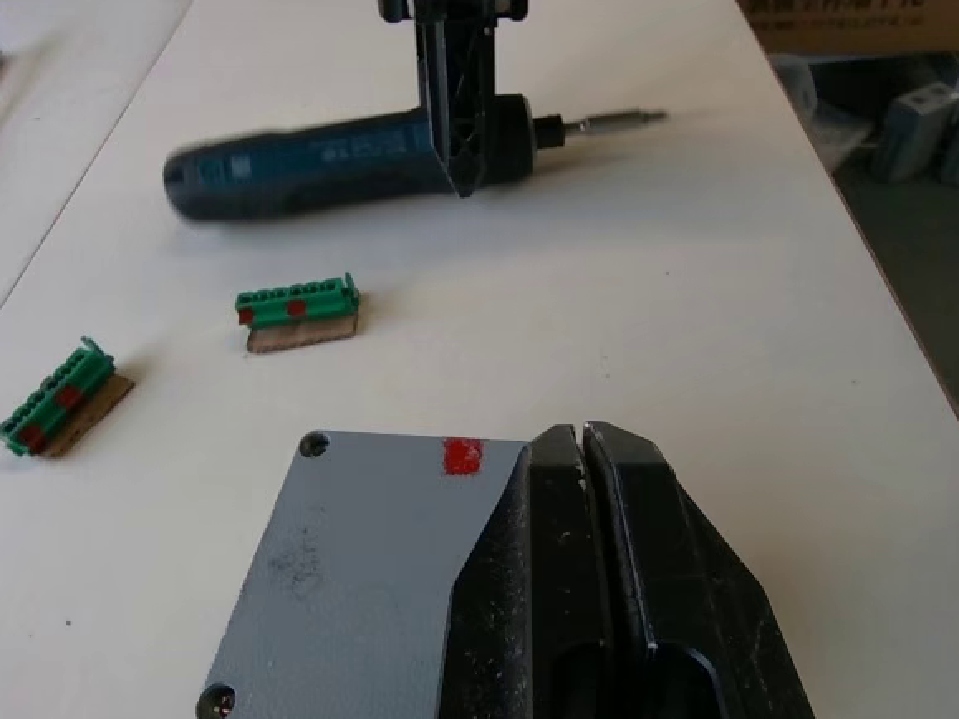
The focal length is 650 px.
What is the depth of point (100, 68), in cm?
40.7
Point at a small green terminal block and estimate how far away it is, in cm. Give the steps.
Location: (88, 366)
Edges: (41, 384), (71, 413)
Apparent size = √((71 − 41)² + (413 − 384)²) = 42 px
Physical size ≈ 1.5 cm
Distance = focal length × physical size ÷ apparent size = 650 × 1.5 ÷ 42 = 23.2 cm
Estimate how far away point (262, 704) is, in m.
0.13
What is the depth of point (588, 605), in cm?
6.0
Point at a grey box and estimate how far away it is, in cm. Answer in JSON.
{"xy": [920, 115], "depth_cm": 111.1}
